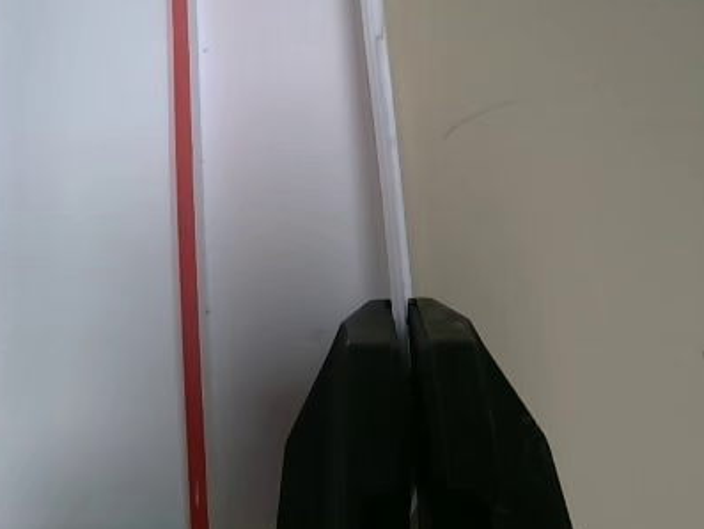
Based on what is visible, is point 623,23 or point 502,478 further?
point 623,23

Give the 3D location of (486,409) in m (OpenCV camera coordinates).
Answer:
(0.016, 0.018, 0.085)

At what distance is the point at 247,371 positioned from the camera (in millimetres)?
123

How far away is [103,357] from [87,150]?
0.04 m

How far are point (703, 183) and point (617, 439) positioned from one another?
51 mm

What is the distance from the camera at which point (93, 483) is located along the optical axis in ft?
0.38

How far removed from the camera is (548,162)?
0.447 feet

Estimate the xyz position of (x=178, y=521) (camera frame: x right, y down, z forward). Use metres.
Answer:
(-0.029, 0.043, 0.116)

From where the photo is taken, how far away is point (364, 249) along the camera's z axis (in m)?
0.13

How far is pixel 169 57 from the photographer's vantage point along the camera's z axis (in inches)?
5.51

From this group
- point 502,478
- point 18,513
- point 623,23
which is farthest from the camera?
point 623,23

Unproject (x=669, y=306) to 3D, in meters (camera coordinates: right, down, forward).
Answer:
(0.058, 0.008, 0.127)

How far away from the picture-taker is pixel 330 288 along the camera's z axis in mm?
125

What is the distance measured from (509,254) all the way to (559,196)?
0.01 metres

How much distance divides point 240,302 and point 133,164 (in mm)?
33

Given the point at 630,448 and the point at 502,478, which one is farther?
the point at 630,448

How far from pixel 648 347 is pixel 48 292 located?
4.28 inches

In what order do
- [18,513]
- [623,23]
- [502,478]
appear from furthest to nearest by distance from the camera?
[623,23] → [18,513] → [502,478]

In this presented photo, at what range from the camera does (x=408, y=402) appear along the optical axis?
89 mm

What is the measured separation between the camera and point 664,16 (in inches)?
5.56

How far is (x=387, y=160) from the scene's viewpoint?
125mm

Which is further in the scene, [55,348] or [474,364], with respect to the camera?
[55,348]

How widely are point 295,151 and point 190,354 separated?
0.04 m
